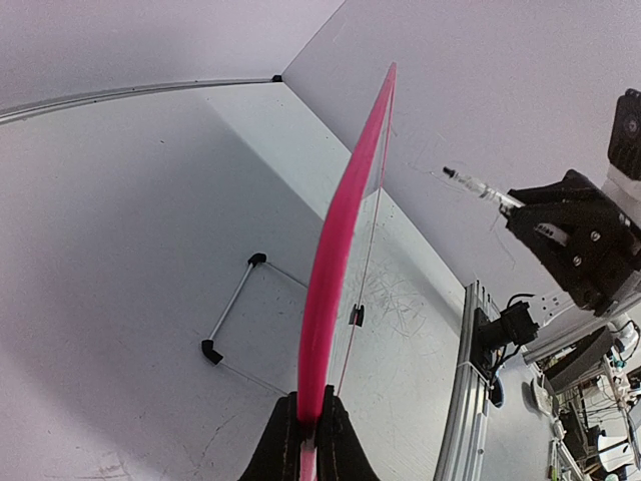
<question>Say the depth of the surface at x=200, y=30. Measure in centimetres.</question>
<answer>47.5 centimetres</answer>
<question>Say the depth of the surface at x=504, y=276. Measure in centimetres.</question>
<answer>78.5 centimetres</answer>
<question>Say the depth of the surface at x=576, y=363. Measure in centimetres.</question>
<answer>110.9 centimetres</answer>
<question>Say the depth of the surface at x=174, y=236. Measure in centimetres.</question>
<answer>35.8 centimetres</answer>
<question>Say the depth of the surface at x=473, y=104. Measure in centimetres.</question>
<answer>67.2 centimetres</answer>
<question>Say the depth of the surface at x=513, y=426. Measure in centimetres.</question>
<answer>59.5 centimetres</answer>
